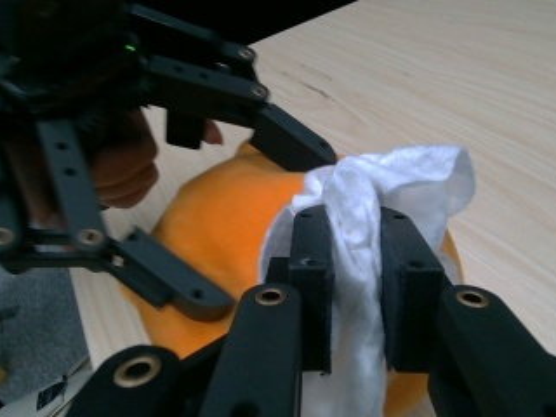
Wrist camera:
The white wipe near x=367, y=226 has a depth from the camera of 88 millimetres.
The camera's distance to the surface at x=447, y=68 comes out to 366 millimetres.
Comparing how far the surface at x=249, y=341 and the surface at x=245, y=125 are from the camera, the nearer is the surface at x=249, y=341.
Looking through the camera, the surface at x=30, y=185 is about 138 millimetres away.
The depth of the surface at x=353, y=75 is 394 millimetres.
